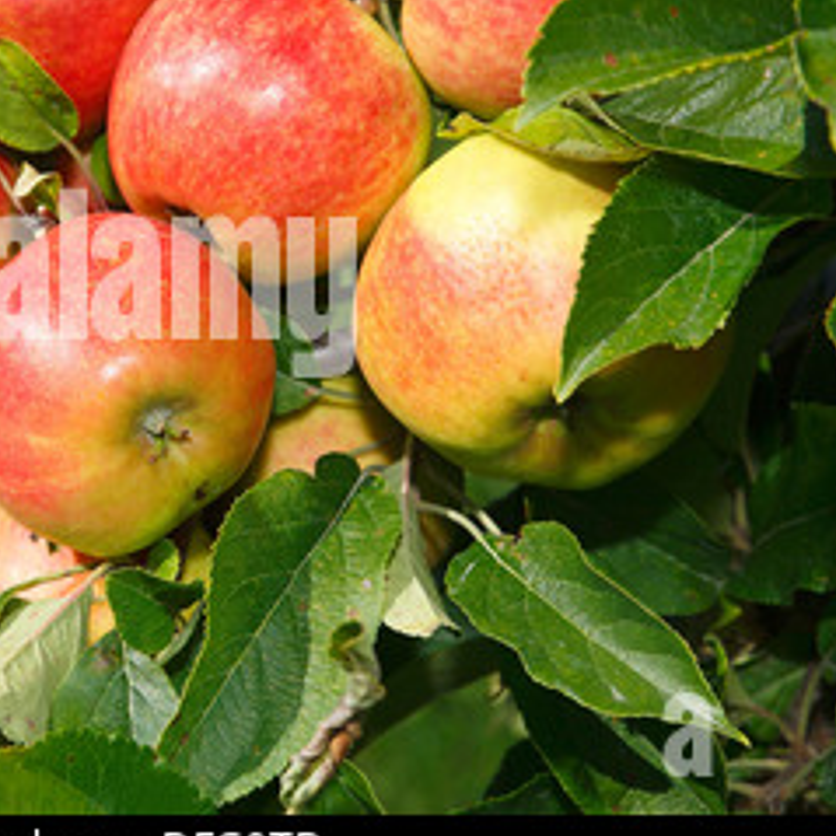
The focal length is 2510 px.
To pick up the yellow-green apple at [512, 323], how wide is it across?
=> 3.0 in
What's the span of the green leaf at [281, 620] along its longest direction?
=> 3.0 in
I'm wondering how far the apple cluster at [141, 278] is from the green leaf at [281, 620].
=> 3.2 in
